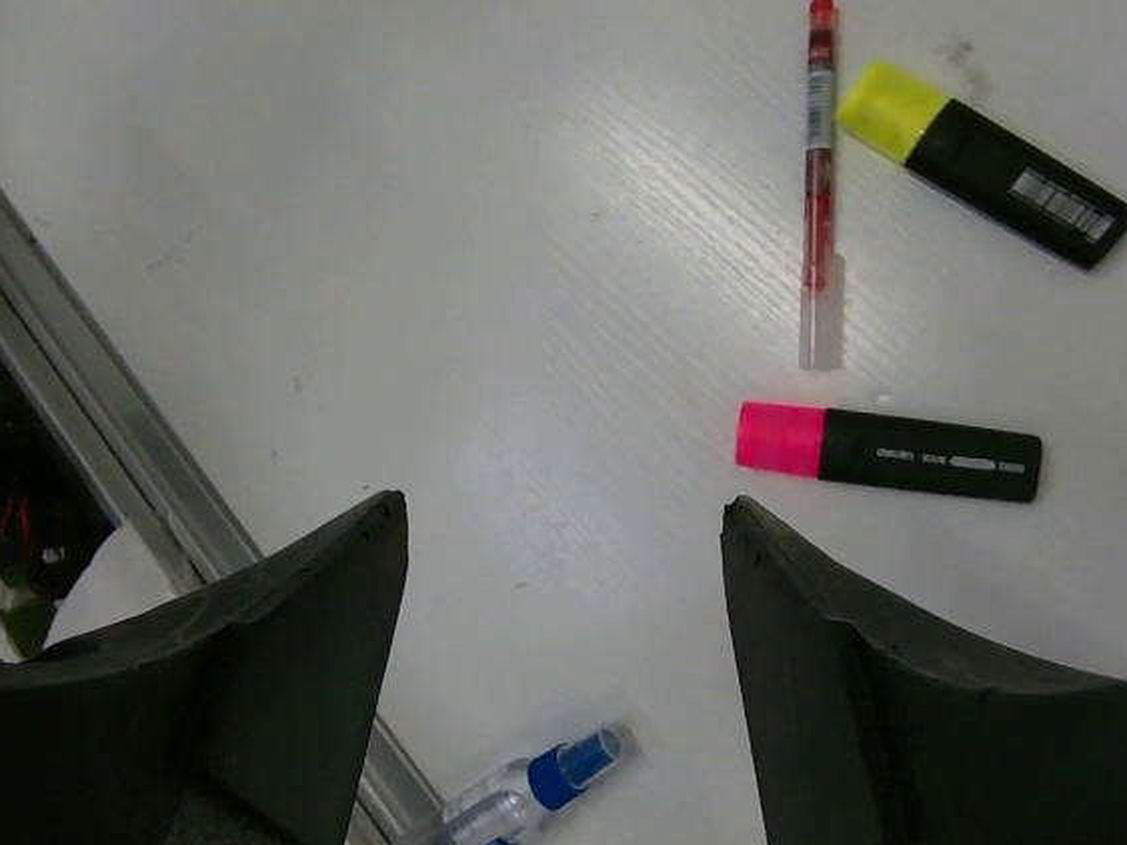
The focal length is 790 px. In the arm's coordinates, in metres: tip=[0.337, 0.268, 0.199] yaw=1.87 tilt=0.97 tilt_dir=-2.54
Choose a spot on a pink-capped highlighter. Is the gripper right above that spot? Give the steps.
Pink-capped highlighter: at (803, 441)
Going straight down, the gripper lands at: (758, 475)
Offset right in the picture ~ 0.018 m
Offset up in the picture ~ 0.013 m
Picture right, in the arm's axes = (cos(yaw), sin(yaw)) = (cos(1.87), sin(1.87)) = (-0.295, 0.956)
Picture up, in the arm's axes = (-sin(yaw), cos(yaw)) = (-0.956, -0.295)
Move = offset right * picture right + offset up * picture up = 0.018 * (-0.295, 0.956) + 0.013 * (-0.956, -0.295) = (-0.018, 0.013) m
Goal = tip + move = (0.337, 0.268) + (-0.018, 0.013) = (0.319, 0.281) m
Length of the move = sqrt((-0.018)**2 + 0.013**2) = 0.022 m
Lined up (within 0.02 m)? 0.022 >= 0.02, so no
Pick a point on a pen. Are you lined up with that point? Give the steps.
Pen: at (821, 355)
Going straight down, the gripper lands at: (758, 475)
Offset right in the picture ~ 0.023 m
Offset up in the picture ~ 0.046 m
Picture right, in the arm's axes = (cos(yaw), sin(yaw)) = (cos(1.87), sin(1.87)) = (-0.295, 0.956)
Picture up, in the arm's axes = (-sin(yaw), cos(yaw)) = (-0.956, -0.295)
Move = offset right * picture right + offset up * picture up = 0.023 * (-0.295, 0.956) + 0.046 * (-0.956, -0.295) = (-0.051, 0.008) m
Goal = tip + move = (0.337, 0.268) + (-0.051, 0.008) = (0.286, 0.276) m
Length of the move = sqrt((-0.051)**2 + 0.008**2) = 0.052 m
Lined up (within 0.02 m)? 0.052 >= 0.02, so no
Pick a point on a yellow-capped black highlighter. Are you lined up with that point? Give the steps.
Yellow-capped black highlighter: at (915, 125)
Going straight down, the gripper lands at: (758, 475)
Offset right in the picture ~ 0.059 m
Offset up in the picture ~ 0.125 m
Picture right, in the arm's axes = (cos(yaw), sin(yaw)) = (cos(1.87), sin(1.87)) = (-0.295, 0.956)
Picture up, in the arm's axes = (-sin(yaw), cos(yaw)) = (-0.956, -0.295)
Move = offset right * picture right + offset up * picture up = 0.059 * (-0.295, 0.956) + 0.125 * (-0.956, -0.295) = (-0.137, 0.020) m
Goal = tip + move = (0.337, 0.268) + (-0.137, 0.020) = (0.200, 0.288) m
Length of the move = sqrt((-0.137)**2 + 0.020**2) = 0.138 m
Lined up (within 0.02 m)? 0.138 >= 0.02, so no
